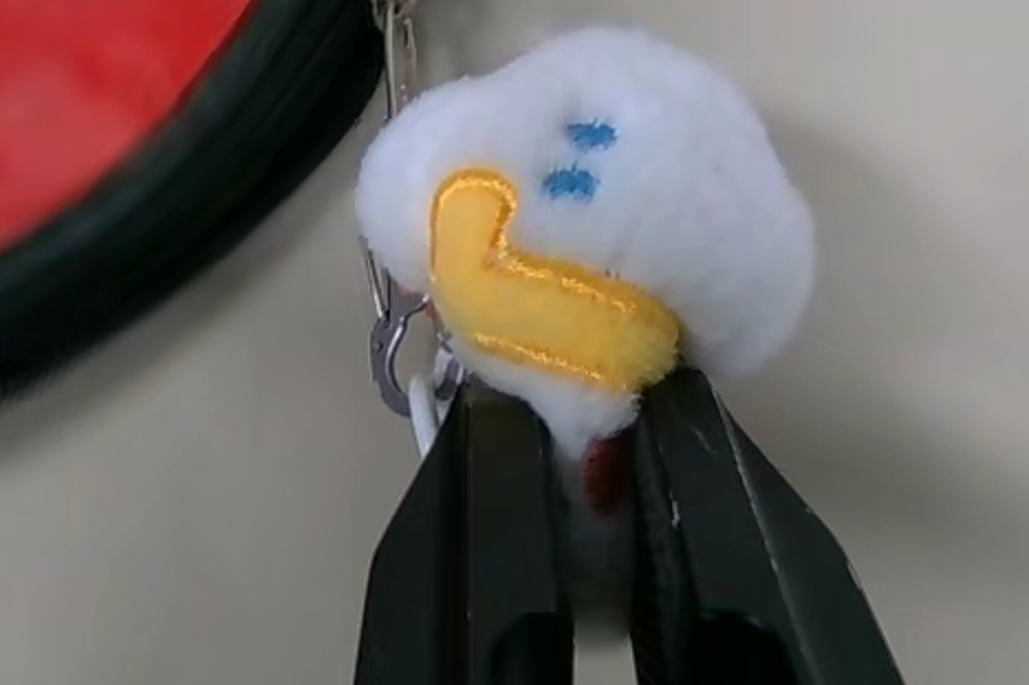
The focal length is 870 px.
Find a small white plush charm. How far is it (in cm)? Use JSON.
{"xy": [600, 223], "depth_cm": 7.6}
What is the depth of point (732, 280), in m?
0.080
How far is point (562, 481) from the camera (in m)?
0.074
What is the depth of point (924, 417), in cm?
10.8
